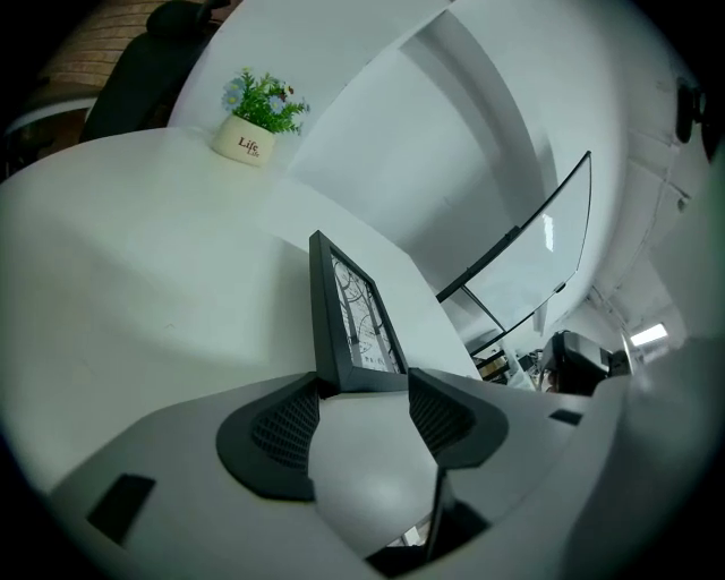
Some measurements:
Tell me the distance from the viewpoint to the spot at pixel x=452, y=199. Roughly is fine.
67 centimeters.
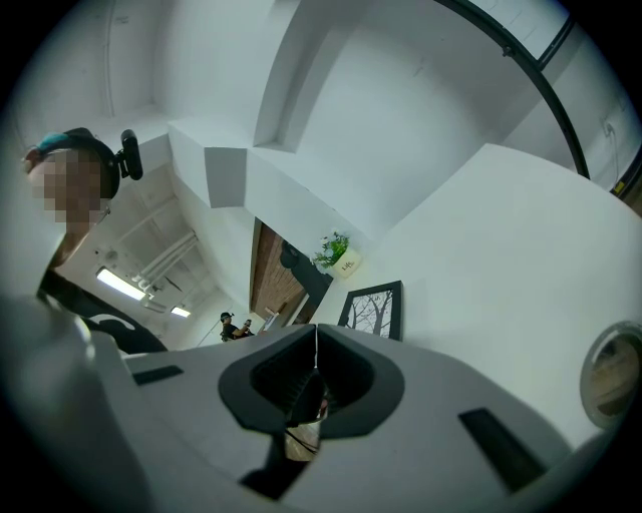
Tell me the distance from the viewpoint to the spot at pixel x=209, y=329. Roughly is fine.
401 centimeters.
